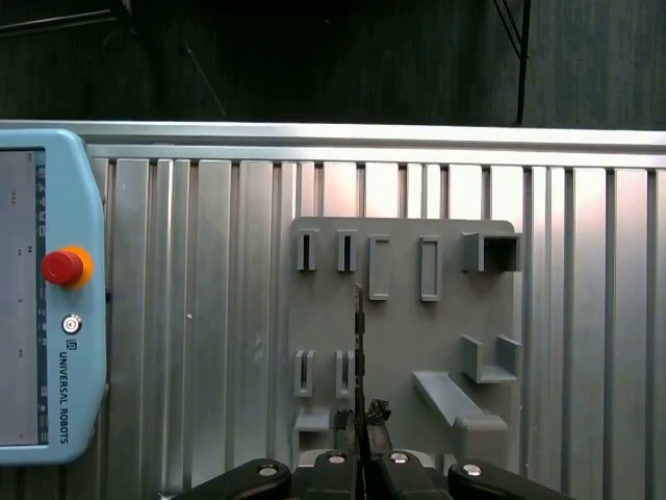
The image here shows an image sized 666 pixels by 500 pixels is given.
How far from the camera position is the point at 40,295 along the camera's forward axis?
1.181 ft

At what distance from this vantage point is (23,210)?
36.1cm

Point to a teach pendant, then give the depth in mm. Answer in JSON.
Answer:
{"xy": [47, 314], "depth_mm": 356}

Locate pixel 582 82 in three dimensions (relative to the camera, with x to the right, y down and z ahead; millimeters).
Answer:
(758, -522, 1233)

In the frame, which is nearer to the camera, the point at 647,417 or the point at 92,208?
the point at 92,208

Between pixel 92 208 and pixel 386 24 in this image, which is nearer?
pixel 92 208

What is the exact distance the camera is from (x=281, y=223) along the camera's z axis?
0.390m

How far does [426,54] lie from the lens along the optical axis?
122.6cm

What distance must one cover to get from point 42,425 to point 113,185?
0.736ft

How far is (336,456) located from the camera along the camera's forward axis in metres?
0.113

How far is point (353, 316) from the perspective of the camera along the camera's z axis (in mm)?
381

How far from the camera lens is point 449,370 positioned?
0.380 meters

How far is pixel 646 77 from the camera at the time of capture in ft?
4.062

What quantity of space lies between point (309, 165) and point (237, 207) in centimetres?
7.9

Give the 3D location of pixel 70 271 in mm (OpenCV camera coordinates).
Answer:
(-216, 13, 338)

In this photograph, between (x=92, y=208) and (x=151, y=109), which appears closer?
(x=92, y=208)

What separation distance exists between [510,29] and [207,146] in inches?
44.68

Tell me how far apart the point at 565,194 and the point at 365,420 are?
34.4cm
